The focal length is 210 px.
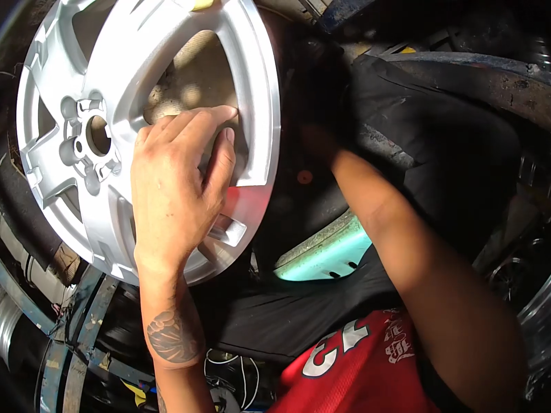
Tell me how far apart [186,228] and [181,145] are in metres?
0.06

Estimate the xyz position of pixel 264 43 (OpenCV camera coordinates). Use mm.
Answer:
(-9, -114, 116)

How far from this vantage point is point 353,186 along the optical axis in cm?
32.9

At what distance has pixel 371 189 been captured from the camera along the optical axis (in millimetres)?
292

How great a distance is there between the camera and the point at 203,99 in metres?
0.33

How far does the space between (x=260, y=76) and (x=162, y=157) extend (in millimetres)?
91

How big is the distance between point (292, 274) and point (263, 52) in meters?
0.40

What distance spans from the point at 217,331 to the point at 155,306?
6.47 inches

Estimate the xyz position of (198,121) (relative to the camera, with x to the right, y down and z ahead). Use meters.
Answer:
(-0.059, -0.064, 0.143)

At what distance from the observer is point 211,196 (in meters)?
0.16

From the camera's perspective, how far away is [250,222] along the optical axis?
8.06 inches

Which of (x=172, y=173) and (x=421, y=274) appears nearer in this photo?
(x=172, y=173)

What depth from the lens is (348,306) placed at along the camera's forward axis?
13.98 inches

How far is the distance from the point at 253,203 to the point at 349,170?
22.2 cm

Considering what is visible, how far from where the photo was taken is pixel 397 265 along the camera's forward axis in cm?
20.1

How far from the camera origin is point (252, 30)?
111 mm

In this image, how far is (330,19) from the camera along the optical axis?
11.71 inches

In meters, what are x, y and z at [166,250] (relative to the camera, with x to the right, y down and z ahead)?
(-0.088, 0.036, 0.152)

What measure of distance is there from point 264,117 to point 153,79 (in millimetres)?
120
